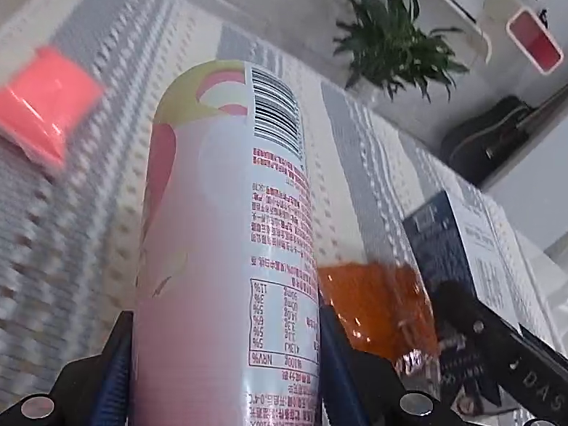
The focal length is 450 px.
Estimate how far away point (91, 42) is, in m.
0.272
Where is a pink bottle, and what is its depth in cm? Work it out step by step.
Position in the image: (230, 282)
Edges: (129, 370), (320, 365)
Span in pixels = sqrt((320 - 129)**2 + (370 - 365)**2) = 191 px
Real span ~ 4.5 cm
Distance from the camera = focal length * real span / span in pixels = 450 * 4.5 / 191 = 10.6 cm
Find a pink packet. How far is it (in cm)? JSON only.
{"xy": [38, 104], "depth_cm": 18.5}
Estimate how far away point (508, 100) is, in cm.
177.1
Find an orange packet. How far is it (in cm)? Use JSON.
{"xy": [375, 311], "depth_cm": 24.7}
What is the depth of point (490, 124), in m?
1.794
